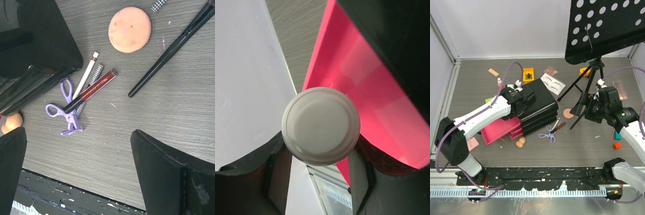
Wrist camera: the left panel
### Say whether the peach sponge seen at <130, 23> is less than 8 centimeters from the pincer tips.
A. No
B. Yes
A.

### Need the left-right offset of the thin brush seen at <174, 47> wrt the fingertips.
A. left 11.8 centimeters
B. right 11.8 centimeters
B.

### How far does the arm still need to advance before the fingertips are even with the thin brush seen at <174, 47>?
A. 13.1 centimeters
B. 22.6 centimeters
A.

